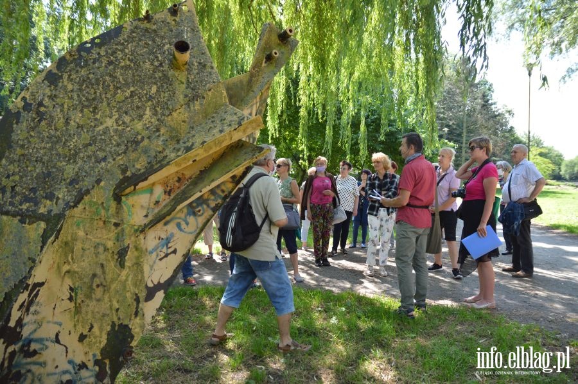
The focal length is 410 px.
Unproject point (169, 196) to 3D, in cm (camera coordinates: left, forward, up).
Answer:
(60, 205, -2)

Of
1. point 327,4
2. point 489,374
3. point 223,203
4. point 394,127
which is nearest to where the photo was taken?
point 223,203

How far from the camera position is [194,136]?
6.55ft

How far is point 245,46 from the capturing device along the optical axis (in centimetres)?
596

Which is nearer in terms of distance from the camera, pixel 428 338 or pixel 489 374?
pixel 489 374

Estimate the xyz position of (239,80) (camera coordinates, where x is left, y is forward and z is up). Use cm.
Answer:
(30, 246, 67)

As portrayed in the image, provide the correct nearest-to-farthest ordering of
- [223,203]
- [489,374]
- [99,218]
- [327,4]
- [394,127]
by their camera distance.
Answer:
1. [99,218]
2. [223,203]
3. [489,374]
4. [327,4]
5. [394,127]

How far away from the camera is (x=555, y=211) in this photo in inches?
845

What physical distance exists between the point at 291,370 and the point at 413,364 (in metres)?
1.09

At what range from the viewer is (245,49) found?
6020 mm

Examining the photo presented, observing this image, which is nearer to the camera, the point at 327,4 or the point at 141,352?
the point at 141,352

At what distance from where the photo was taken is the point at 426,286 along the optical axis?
4.89 meters

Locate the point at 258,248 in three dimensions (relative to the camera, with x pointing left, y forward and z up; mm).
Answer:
(278, 3723, -512)

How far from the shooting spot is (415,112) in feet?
19.2

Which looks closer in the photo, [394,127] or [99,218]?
[99,218]

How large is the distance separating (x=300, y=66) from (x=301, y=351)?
12.9ft

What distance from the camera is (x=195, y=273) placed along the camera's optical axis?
22.5 ft

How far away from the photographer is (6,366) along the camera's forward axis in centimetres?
180

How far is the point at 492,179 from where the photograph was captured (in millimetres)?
4855

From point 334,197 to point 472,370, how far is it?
4.28 meters

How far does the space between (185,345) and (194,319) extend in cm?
69

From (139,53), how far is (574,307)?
5807mm

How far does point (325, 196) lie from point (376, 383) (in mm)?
4368
